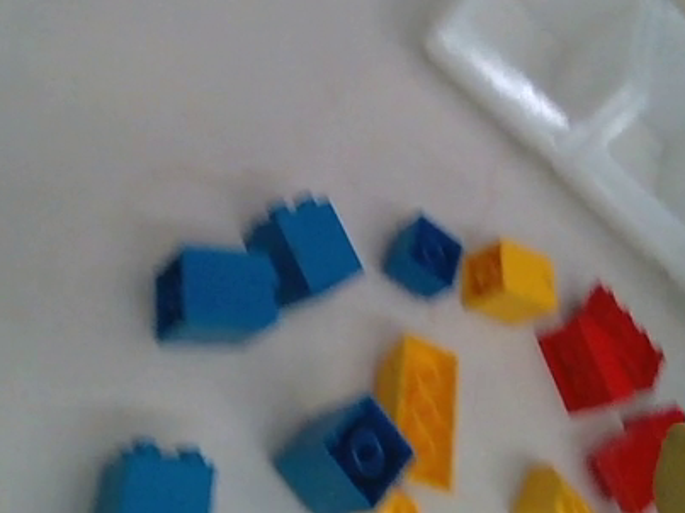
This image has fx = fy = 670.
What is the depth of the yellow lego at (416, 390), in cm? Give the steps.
Actual size ~ 6.1 cm
Edge pixels: (411, 478), (419, 339)
Apparent size = sqrt((419 - 411)**2 + (478 - 339)**2) = 139 px
Depth = focal length * actual size / apparent size = 670 * 6.1 / 139 = 29.4 cm
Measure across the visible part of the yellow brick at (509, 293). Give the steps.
Actual size ~ 4.6 cm
Edge pixels: (509, 242), (509, 323)
Apparent size = 323 - 242 = 81 px
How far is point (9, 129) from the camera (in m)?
0.272
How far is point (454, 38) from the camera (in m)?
0.403
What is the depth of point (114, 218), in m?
0.280
